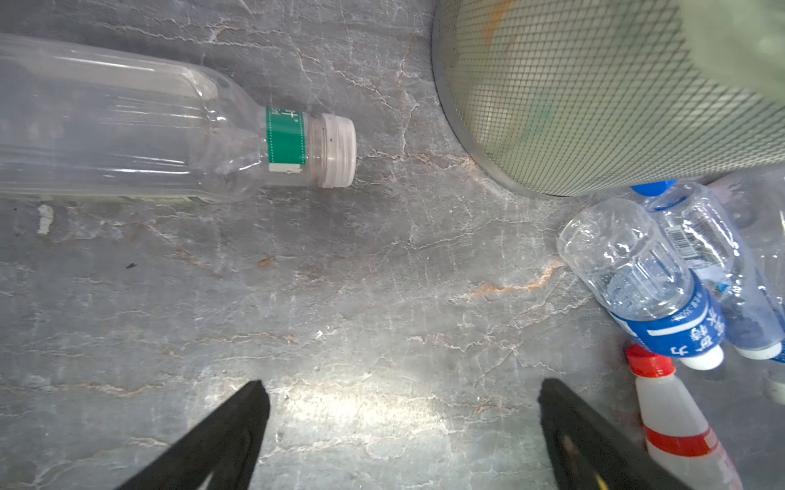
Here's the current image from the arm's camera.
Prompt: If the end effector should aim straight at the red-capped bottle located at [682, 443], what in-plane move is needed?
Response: The in-plane displacement between the gripper axis and the red-capped bottle amounts to 23.8 cm right and 15.5 cm down.

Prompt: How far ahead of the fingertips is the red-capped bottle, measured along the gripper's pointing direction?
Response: The approach depth from the fingertips to the red-capped bottle is about 7.0 cm.

